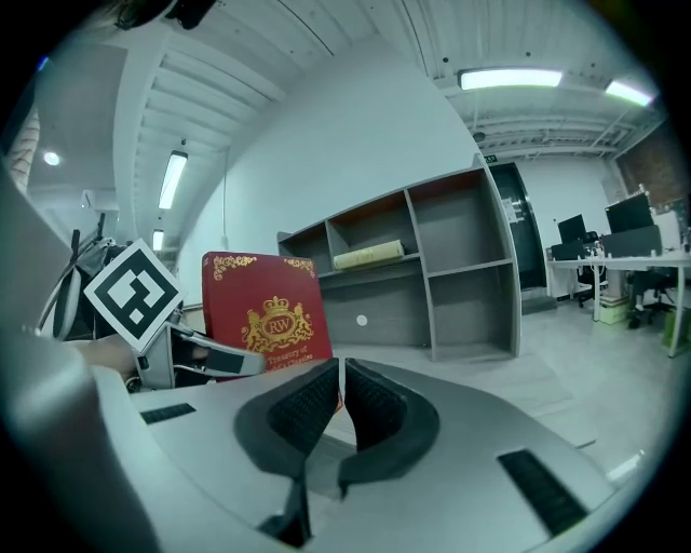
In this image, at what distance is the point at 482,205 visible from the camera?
1.435 ft

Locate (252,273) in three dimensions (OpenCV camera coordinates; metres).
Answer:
(-0.121, -0.004, 0.197)

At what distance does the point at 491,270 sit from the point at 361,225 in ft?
1.730

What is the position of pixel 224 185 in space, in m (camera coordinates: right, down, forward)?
(-1.343, -1.020, 1.429)

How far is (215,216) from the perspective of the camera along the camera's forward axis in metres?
1.545

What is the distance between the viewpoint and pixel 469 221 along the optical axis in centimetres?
46.8

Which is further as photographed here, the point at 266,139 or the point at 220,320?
the point at 266,139

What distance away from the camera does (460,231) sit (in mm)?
486

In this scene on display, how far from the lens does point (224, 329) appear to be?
0.520ft

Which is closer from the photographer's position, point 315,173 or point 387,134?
point 387,134

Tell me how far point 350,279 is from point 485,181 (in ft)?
1.978

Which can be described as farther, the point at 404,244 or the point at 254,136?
the point at 254,136

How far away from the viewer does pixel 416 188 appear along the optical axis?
45.0 cm

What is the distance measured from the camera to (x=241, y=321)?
17.6 cm

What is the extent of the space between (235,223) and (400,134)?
1.420 m

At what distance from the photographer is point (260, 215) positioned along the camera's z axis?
1.065 metres

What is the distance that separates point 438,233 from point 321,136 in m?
0.854

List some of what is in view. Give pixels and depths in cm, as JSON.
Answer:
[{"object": "red book", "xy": [265, 308], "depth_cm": 20.1}]
